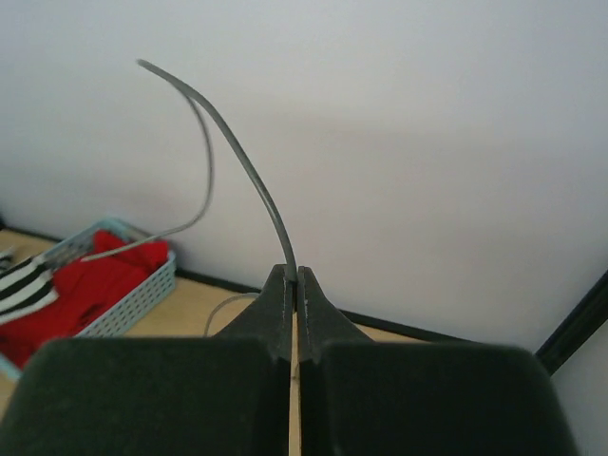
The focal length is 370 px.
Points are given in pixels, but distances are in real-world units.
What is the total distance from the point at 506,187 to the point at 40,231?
96.5cm

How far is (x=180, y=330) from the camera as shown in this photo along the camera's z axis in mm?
668

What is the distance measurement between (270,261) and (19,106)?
1.694ft

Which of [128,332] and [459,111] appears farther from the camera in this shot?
[128,332]

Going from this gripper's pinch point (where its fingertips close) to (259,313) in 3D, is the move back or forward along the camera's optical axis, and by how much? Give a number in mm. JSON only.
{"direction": "back", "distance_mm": 55}

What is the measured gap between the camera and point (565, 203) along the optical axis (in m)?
0.485

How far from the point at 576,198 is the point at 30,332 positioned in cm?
83.0

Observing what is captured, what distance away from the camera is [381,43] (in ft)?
1.403

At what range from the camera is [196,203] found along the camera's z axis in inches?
26.27

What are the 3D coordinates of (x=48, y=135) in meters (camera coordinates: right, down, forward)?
(-0.465, -0.172, 0.666)

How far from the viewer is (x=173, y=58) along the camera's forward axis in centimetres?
50.9

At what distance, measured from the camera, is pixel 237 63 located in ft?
1.605

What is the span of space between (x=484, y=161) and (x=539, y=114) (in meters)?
0.078

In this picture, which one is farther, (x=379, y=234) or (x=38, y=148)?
(x=38, y=148)

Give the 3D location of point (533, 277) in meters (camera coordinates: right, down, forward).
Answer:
(0.350, 0.073, 0.570)

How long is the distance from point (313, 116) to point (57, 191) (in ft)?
1.909

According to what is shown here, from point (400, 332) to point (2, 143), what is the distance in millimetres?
842

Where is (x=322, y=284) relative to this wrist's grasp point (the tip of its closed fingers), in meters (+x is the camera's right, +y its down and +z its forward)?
(0.036, 0.084, 0.559)

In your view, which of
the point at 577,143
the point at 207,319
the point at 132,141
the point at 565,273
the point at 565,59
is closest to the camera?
the point at 565,59

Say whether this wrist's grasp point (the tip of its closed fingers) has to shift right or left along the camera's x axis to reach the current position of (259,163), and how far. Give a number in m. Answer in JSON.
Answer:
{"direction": "left", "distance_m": 0.066}

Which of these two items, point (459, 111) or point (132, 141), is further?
point (132, 141)

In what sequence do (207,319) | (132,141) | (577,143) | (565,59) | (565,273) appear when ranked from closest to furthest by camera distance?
(565,59) < (577,143) < (565,273) < (132,141) < (207,319)

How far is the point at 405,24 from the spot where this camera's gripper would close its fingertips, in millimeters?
377

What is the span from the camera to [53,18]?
1.714 ft

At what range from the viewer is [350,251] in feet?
2.091

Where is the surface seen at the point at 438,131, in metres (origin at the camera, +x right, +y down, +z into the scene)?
(0.168, -0.126, 0.473)

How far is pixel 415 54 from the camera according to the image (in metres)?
0.425
